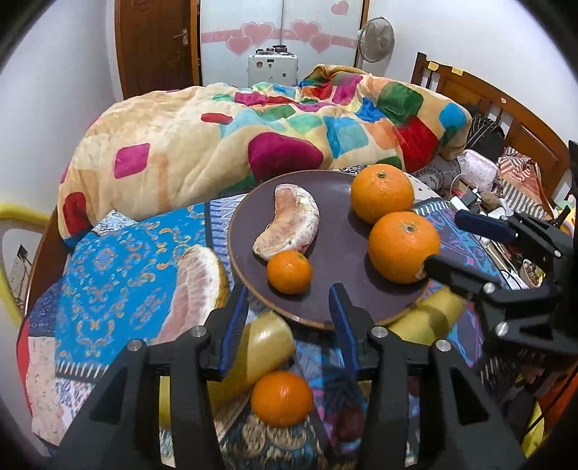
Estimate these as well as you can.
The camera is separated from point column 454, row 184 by 64.1 centimetres.
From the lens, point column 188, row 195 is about 36.6 centimetres away.
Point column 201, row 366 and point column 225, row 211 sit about 19.1 centimetres from each other.
